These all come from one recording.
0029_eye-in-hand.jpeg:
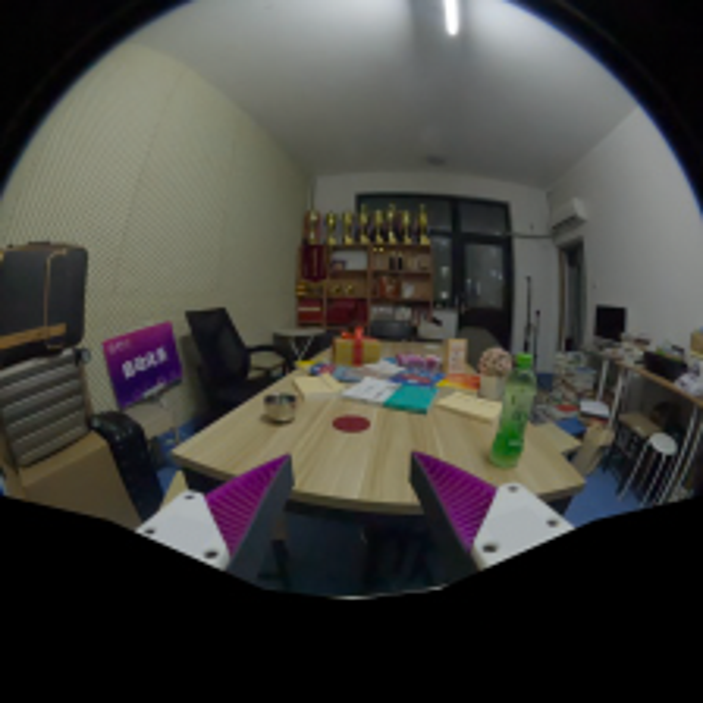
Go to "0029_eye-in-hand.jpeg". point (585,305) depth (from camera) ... 2.55 m
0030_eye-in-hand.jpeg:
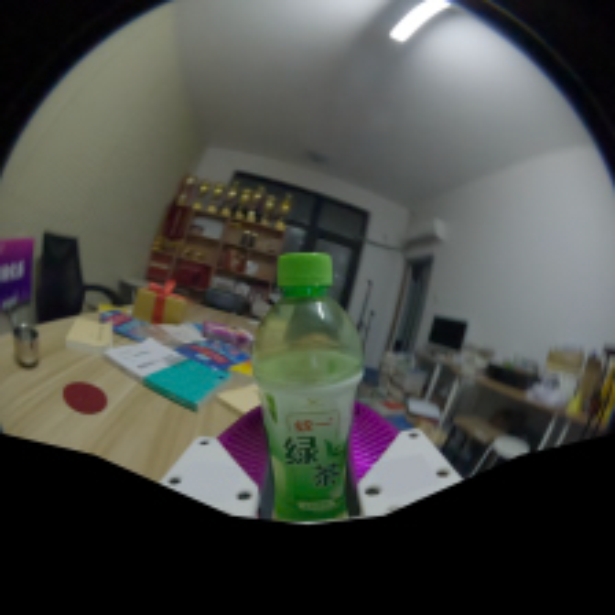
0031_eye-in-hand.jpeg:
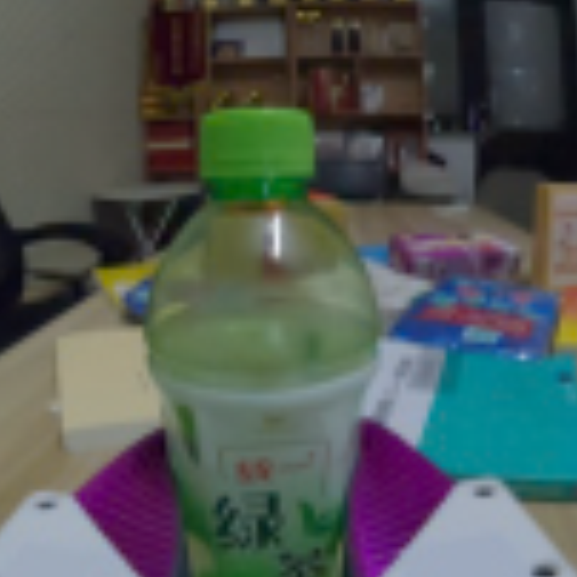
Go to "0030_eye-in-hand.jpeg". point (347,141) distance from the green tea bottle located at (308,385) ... 3.19 m
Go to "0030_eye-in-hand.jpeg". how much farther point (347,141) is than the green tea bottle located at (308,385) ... 2.37 m
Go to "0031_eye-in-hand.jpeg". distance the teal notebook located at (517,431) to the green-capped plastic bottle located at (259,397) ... 0.29 m
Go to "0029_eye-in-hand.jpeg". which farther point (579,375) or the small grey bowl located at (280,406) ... point (579,375)
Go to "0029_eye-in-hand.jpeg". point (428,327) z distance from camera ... 3.21 m
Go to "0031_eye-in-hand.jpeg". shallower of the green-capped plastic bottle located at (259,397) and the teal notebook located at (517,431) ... the green-capped plastic bottle
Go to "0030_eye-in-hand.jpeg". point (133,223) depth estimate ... 2.03 m
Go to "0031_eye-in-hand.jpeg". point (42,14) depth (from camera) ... 1.83 m
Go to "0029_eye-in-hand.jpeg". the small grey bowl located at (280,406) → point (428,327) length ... 2.83 m
